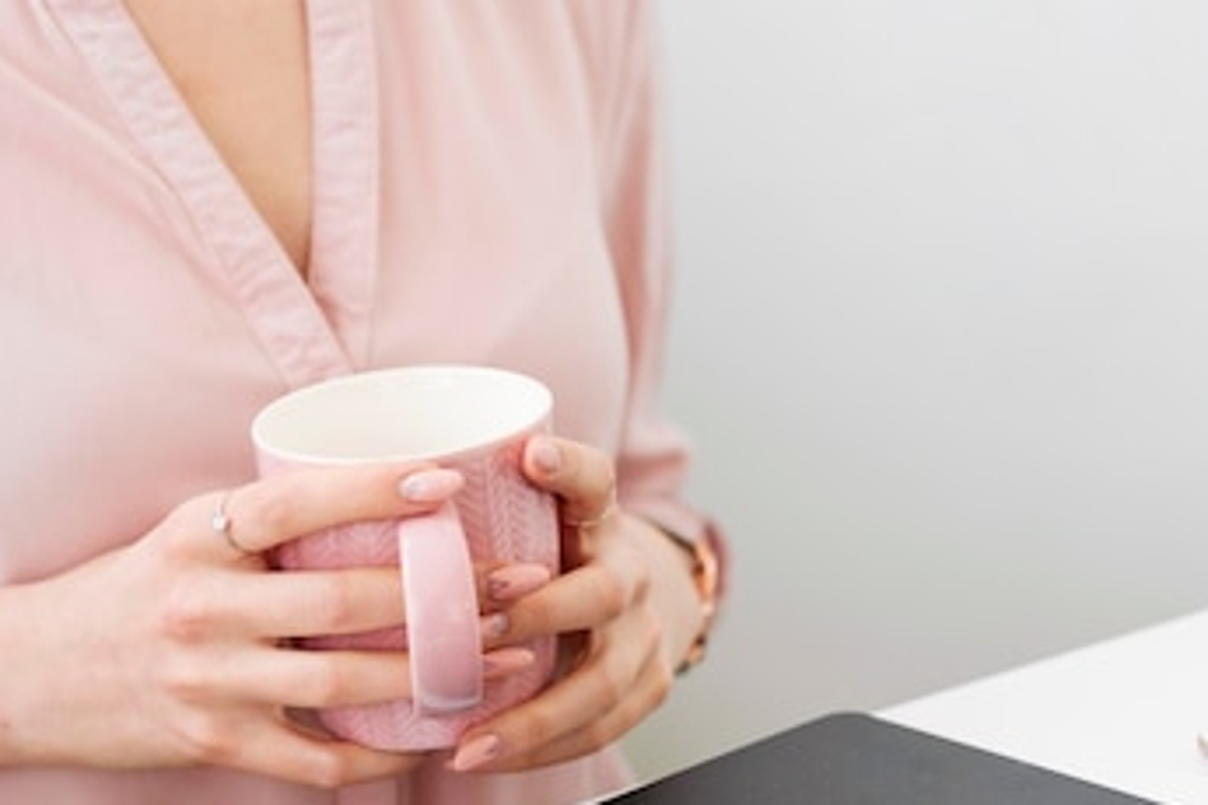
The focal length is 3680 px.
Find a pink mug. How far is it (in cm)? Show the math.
Location: (428, 540)
Edge pixels: (407, 369), (449, 743)
Apparent size = √((449 - 407)² + (743 - 369)²) = 376 px
True size ≈ 10.6 cm
Distance from the camera = focal length · true size / apparent size = 3680 · 10.6 / 376 = 103.7 cm
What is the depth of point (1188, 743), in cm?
113.1
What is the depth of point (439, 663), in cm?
100.3
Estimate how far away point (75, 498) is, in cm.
117.4
